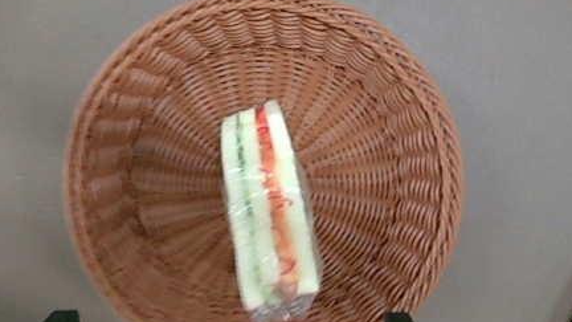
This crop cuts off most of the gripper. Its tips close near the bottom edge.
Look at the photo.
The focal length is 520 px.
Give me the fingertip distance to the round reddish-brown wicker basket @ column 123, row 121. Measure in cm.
27 centimetres, roughly.
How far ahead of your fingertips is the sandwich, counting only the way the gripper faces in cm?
17 centimetres along the approach axis.
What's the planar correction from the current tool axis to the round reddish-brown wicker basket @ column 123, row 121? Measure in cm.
Move 10 centimetres left and 4 centimetres up.
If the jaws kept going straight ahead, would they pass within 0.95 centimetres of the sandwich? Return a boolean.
False
